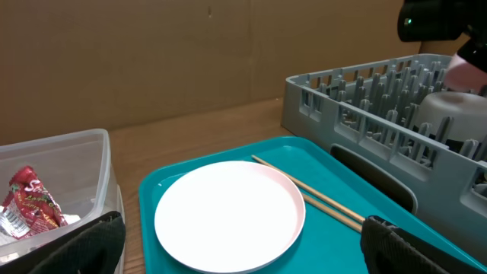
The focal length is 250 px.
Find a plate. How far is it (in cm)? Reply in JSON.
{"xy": [229, 220], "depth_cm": 31.1}
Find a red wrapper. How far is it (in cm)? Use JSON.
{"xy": [33, 214], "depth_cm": 24.4}
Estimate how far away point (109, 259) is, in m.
0.085
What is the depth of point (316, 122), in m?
0.450
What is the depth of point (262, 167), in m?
0.375
